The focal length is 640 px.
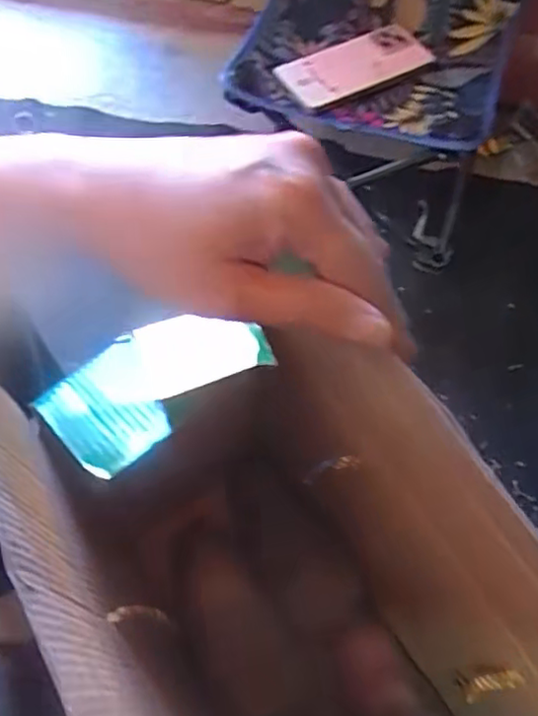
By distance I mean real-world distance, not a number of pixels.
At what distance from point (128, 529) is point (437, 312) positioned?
0.460 metres

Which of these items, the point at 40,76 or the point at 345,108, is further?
the point at 40,76

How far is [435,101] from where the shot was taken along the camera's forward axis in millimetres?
661

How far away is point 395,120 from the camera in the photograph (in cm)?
65.3

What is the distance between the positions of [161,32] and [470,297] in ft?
2.007

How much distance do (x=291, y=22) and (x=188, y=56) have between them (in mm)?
364

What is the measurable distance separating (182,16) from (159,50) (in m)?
0.079

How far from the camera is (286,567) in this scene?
1.504ft

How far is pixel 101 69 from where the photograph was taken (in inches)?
41.61

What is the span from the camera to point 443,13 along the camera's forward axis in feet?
2.415

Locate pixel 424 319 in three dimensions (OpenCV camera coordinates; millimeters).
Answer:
(190, -46, 780)

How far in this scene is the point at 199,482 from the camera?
1.645 feet

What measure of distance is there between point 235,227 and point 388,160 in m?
0.497

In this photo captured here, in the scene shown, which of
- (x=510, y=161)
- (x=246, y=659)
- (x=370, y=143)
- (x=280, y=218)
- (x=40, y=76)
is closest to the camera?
(x=280, y=218)

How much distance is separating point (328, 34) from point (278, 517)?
1.787 ft

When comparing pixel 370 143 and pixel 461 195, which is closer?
pixel 370 143

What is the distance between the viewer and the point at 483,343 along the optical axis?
0.753m

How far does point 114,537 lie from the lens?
0.509 meters

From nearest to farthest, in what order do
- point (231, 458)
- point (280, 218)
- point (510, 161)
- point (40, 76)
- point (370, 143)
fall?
point (280, 218) < point (231, 458) < point (370, 143) < point (510, 161) < point (40, 76)

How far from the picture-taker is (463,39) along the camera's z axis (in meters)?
0.701

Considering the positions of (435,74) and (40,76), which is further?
(40,76)

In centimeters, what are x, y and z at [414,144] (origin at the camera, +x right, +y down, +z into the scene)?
(14.1, -20.6, 63.6)

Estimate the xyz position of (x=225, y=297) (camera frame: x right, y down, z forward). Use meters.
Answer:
(-0.015, -0.021, 0.224)
